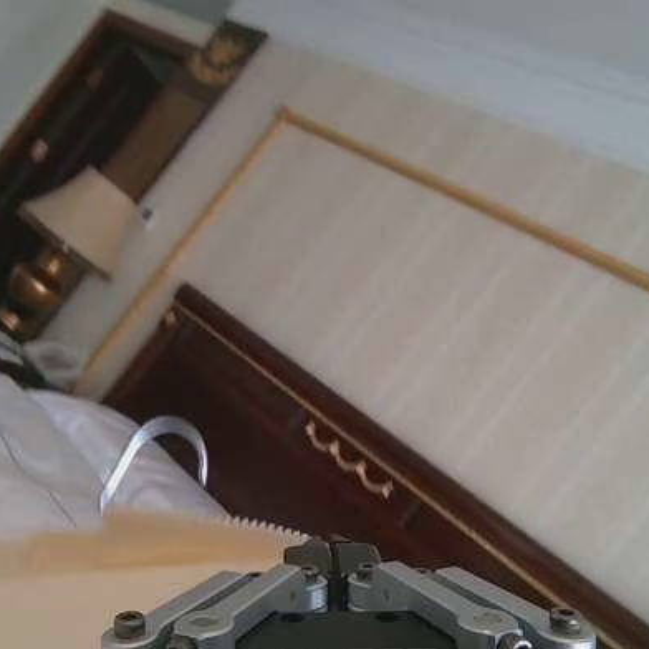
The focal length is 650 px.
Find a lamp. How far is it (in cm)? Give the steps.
Pixel: (83, 219)
Opposite edges: (8, 286), (125, 194)
Size in pixels = √((125 - 8)² + (286 - 194)²) = 149 px
Real size ≈ 59.7 cm
Distance from the camera = focal length × real size / size in pixels = 650 × 59.7 / 149 = 260.4 cm
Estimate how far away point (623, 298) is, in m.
1.848
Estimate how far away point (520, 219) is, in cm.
205.4
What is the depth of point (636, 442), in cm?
171.8
